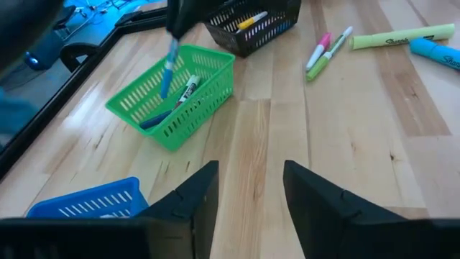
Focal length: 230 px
Where would the green marker at pixel (323, 61) land, bottom or top, once the image is given a quarter-turn clockwise?

bottom

In a mirrored copy of the camera image, which side of the blue marker at pixel (443, 54) would the green marker at pixel (323, 61) appear on: right or left?

right

Swinging the camera to the left, is the pink marker at pixel (323, 45) lost from view later or earlier than the middle of the current shot?

earlier

Measuring horizontal pixel position from the image's left edge, is the blue marker at pixel (443, 54) nearer to that edge than the pink marker at pixel (323, 45)?

no

